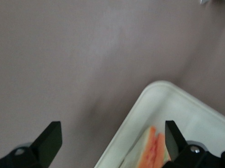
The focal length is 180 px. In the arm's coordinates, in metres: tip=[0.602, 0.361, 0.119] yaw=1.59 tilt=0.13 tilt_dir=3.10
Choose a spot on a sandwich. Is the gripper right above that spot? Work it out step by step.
Sandwich: at (153, 153)
Spot straight below the gripper: (120, 95)
Error right in the picture ≈ 0.050 m
Error up in the picture ≈ -0.085 m
Picture right, in the arm's axes = (cos(yaw), sin(yaw)) = (cos(1.59), sin(1.59)) = (-0.019, 1.000)
Picture up, in the arm's axes = (-sin(yaw), cos(yaw)) = (-1.000, -0.019)
Move = error right × picture right + error up × picture up = 0.050 × (-0.019, 1.000) + (-0.085) × (-1.000, -0.019) = (0.084, 0.052) m
New position = tip + move = (0.602, 0.361) + (0.084, 0.052) = (0.686, 0.413) m
Length of the move = √(0.084² + 0.052²) = 0.099 m
Lined up (within 0.02 m)? 0.099 ≥ 0.02, so no
